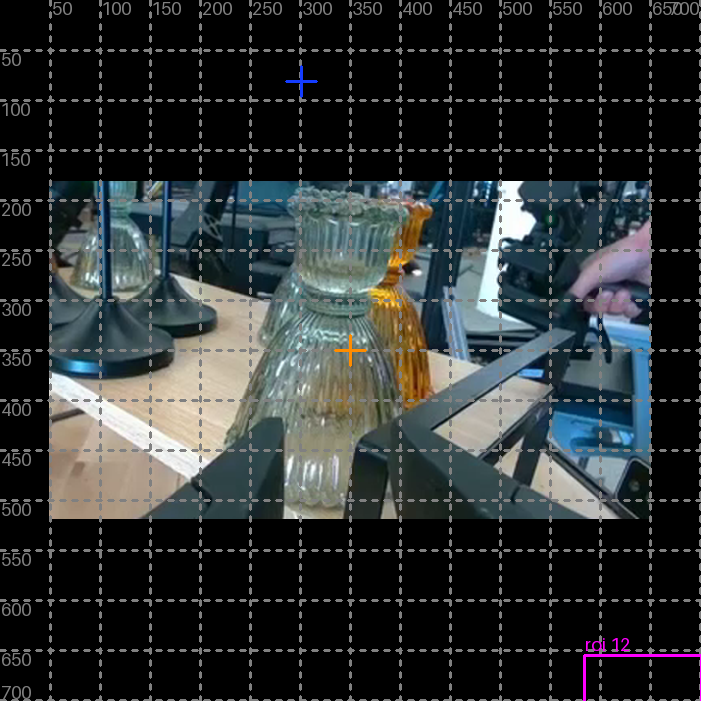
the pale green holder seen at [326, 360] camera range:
0.158 m
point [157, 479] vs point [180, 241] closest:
point [157, 479]
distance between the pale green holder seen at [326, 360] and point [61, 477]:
0.421 m
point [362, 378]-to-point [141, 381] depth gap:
0.075 m
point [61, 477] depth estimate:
0.462 m
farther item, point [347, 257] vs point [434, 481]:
point [347, 257]
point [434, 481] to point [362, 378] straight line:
0.077 m
